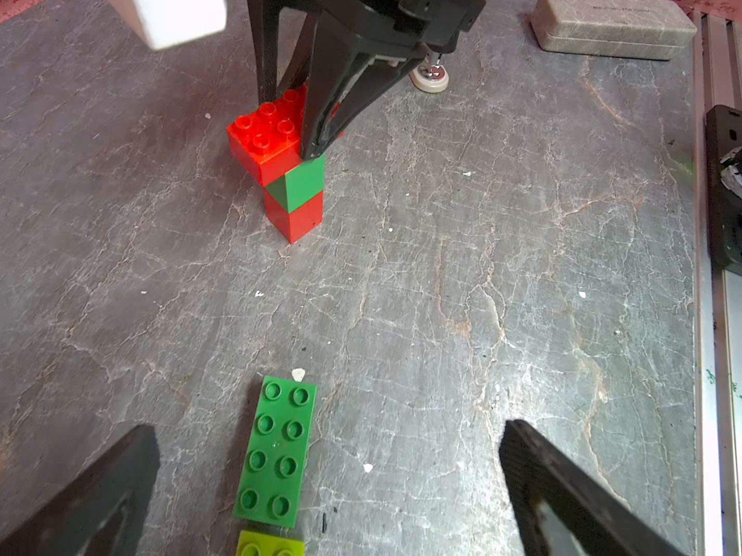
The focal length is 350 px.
**Question:** I need the actual distance from the dark green oblong lego brick at (275, 450) to the spoon build at (296, 200), not the on-screen one.
**Answer:** The distance is about 13.9 cm.

**Question:** For a two-finger grasp, how wide is the dark green oblong lego brick at (275, 450)?
**Answer:** About 3.2 cm, judging by the image.

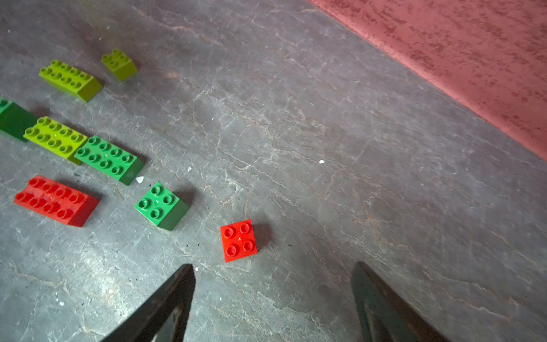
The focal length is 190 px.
**Question:** For a two-finger grasp, how wide is the red brick at (239, 240)?
**Answer:** About 3.2 cm, judging by the image.

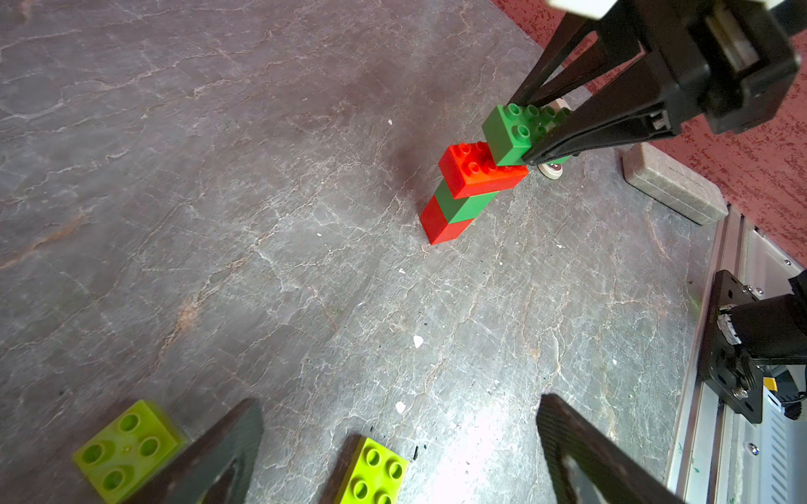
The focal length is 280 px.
**Question:** For a two-finger grasp, how wide is the grey block at (671, 187)?
**Answer:** About 7.1 cm, judging by the image.

